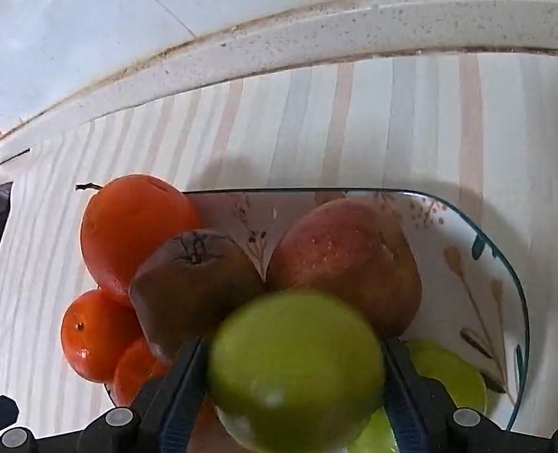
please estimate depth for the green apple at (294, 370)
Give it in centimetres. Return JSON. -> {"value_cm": 8.8}
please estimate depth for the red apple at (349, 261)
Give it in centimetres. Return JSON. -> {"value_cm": 13.1}
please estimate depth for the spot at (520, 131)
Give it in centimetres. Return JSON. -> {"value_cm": 17.6}
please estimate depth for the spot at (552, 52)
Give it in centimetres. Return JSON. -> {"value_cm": 17.4}
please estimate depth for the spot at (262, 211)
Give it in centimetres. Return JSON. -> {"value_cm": 21.9}
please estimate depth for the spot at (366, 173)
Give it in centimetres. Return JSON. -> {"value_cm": 21.6}
